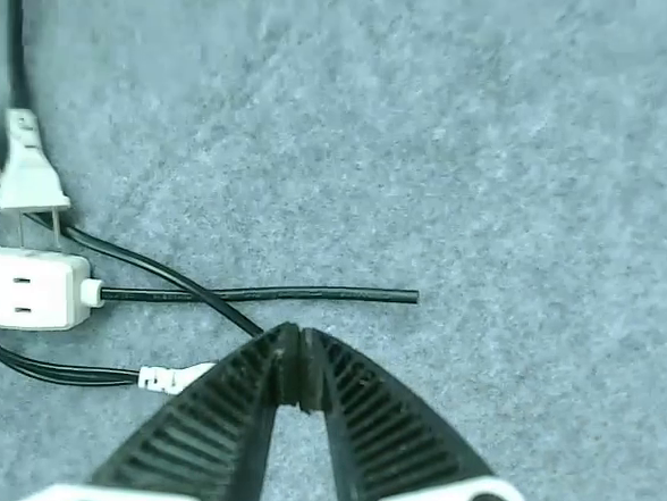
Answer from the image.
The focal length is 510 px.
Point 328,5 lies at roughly 0.189 metres from the camera.
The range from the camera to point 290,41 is 0.193 metres.
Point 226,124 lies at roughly 0.202 metres from the camera.
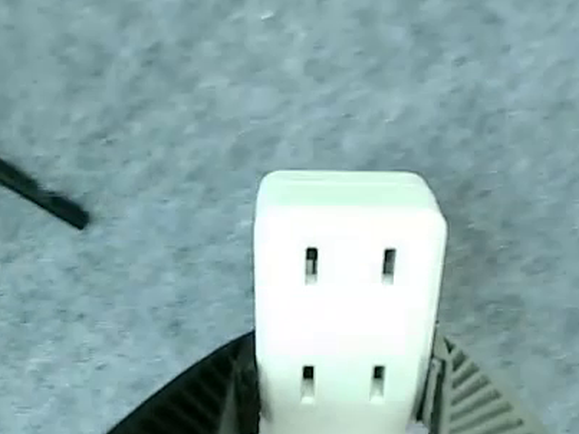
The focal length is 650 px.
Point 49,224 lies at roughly 0.151 metres from the camera.
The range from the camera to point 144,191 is 0.149 metres.
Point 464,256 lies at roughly 0.166 metres from the camera.
